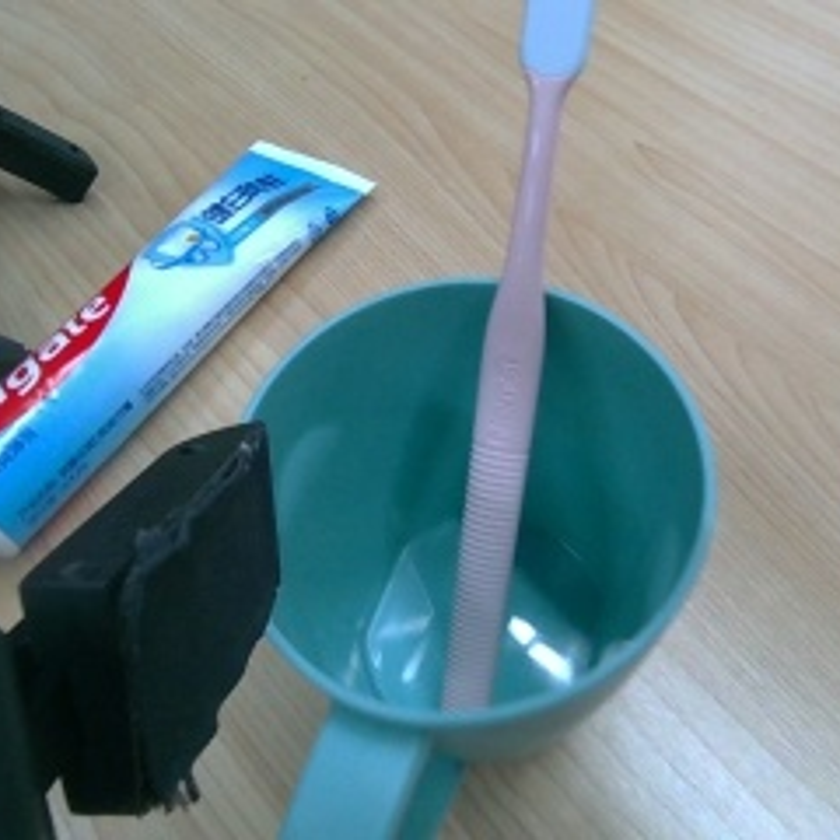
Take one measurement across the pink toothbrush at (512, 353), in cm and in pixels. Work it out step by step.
Real size ≈ 1.2 cm
Edges: (484, 349), (539, 357)
Size in the image = sqrt((539 - 484)^2 + (357 - 349)^2) = 56 px
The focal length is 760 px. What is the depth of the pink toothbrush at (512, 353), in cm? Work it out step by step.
Depth = focal length * real size / size in the image = 760 * 1.2 / 56 = 16.3 cm
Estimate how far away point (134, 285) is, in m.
0.255
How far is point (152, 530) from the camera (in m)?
0.067
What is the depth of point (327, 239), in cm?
30.5
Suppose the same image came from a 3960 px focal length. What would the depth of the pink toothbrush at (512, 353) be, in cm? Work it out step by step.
Depth = focal length * real size / size in the image = 3960 * 1.2 / 56 = 84.9 cm
